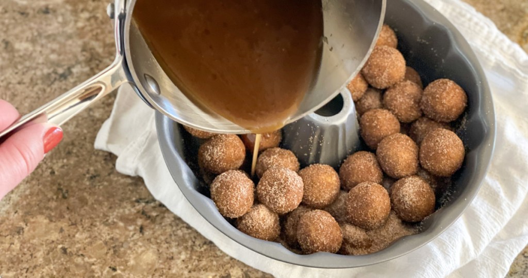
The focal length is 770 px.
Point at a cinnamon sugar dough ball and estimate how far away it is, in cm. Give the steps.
Pixel: (443, 101)
Edge pixels: (421, 102), (466, 99)
Apparent span = √((466 − 421)² + (102 − 99)²) = 45 px
Real span ≈ 3.4 cm
Distance from the camera = focal length × real span / apparent span = 770 × 3.4 / 45 = 58.2 cm
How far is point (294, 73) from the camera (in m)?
0.51
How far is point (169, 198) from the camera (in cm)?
57.8
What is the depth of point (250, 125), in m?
0.52
